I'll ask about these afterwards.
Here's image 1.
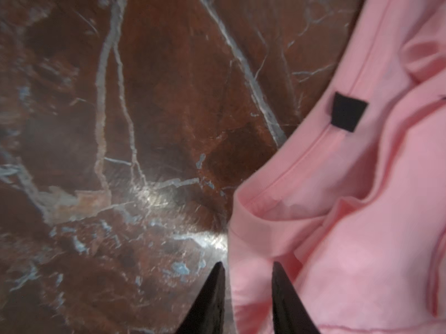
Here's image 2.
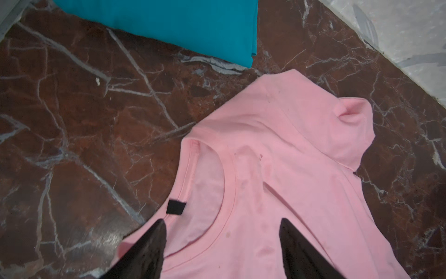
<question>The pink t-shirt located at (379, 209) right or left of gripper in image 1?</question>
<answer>right</answer>
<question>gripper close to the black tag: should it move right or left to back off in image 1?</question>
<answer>left</answer>
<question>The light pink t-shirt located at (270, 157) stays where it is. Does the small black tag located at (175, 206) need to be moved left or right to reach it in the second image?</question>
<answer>right</answer>
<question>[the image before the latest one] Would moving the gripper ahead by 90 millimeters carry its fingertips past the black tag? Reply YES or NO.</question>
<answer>YES</answer>
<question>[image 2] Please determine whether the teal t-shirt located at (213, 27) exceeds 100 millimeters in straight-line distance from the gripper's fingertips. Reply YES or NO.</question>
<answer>YES</answer>
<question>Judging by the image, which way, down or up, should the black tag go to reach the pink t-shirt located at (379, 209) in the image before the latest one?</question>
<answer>down</answer>
